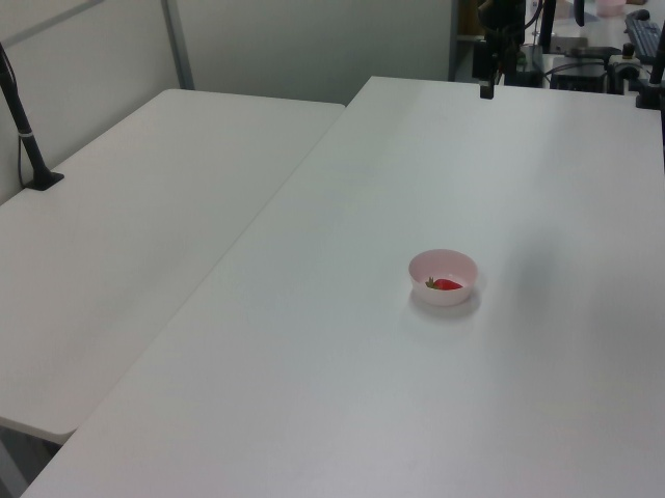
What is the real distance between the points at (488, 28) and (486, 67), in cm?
6.0
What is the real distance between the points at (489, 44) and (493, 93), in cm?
9.2
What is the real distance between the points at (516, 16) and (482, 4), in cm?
5.4
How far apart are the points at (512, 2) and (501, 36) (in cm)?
5.8
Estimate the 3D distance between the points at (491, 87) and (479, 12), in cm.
11.7
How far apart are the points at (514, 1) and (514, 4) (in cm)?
0.5
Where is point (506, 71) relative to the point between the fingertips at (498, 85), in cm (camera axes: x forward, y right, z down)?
2.4, 2.1, -3.1
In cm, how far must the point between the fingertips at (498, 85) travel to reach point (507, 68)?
4.5
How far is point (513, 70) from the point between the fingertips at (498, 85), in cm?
4.6
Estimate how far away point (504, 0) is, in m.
0.939
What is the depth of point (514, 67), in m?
1.078
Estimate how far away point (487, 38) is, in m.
0.978
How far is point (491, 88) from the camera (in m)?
1.021
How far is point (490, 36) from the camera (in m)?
0.983
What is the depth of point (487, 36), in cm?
98.5
